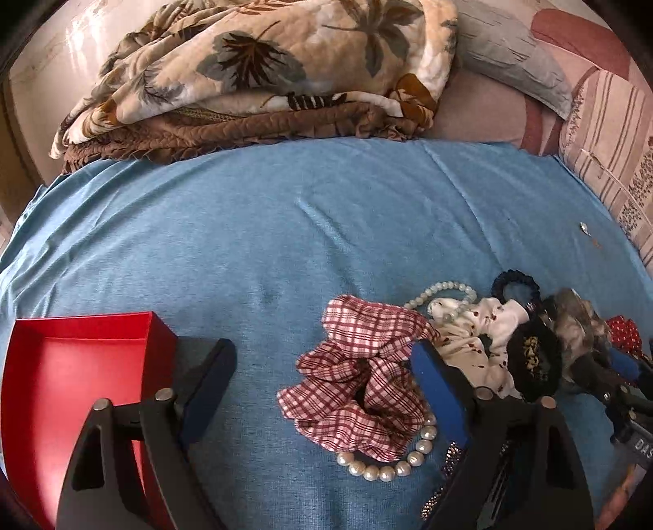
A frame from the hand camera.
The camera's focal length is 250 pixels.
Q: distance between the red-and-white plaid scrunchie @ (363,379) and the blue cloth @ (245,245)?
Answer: approx. 14.5 cm
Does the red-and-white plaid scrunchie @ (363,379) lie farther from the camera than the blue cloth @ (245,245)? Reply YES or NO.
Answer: NO
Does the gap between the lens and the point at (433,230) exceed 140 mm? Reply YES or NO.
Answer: YES
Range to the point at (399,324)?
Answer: approx. 12.1 cm
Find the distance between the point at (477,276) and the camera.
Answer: approx. 18.5 cm
